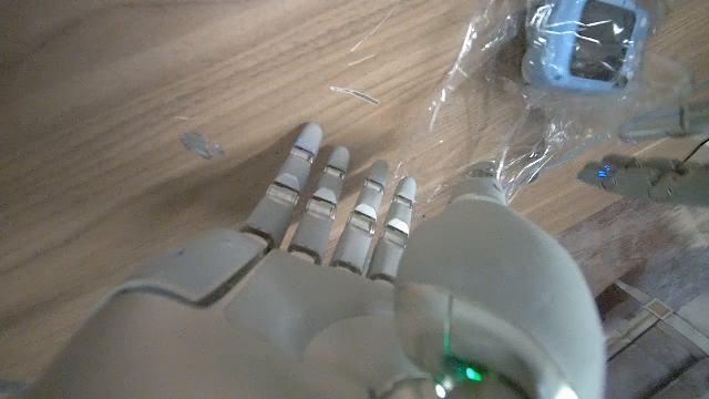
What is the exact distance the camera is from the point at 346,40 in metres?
0.14

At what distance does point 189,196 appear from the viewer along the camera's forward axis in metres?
0.17

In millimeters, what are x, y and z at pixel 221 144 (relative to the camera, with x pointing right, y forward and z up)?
(-88, 158, 38)

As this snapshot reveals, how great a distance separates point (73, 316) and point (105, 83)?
0.655 feet

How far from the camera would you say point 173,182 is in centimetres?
16.2

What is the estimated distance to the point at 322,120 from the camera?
171 millimetres

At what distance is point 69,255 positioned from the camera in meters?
0.17

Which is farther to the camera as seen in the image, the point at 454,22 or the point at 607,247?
the point at 607,247

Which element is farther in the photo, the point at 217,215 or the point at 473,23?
the point at 217,215

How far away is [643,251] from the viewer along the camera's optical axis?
0.46 meters

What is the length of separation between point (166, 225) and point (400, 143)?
186 millimetres

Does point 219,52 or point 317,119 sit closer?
point 219,52

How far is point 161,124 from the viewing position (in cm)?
13.8

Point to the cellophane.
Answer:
(499,122)

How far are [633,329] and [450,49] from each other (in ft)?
1.70

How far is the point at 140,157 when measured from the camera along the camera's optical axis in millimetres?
145

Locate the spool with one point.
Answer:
(585, 44)

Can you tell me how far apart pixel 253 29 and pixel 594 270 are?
634 millimetres

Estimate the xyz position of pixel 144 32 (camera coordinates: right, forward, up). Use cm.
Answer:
(-9.8, 11.2, 7.4)
